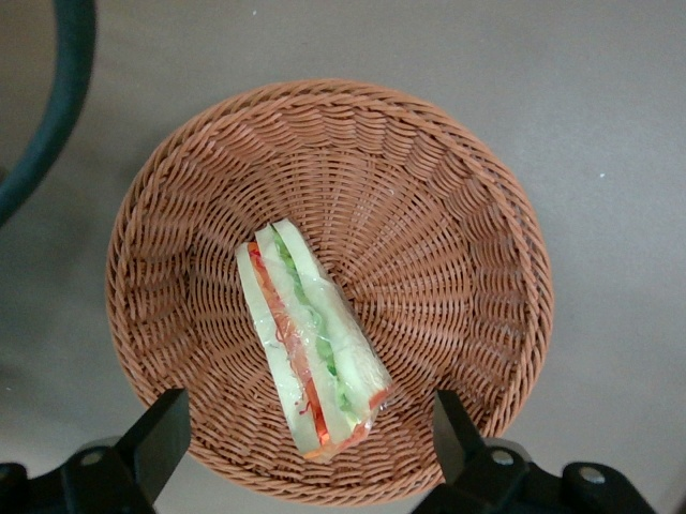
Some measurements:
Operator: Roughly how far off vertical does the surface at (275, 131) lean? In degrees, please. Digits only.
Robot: 29
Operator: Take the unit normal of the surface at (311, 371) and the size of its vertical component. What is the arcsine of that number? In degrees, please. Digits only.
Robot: 45
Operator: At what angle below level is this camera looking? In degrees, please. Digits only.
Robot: 77
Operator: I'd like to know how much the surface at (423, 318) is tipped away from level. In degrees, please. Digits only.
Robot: 7
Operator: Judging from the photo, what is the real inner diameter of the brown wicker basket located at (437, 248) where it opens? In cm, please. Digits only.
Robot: 27.2
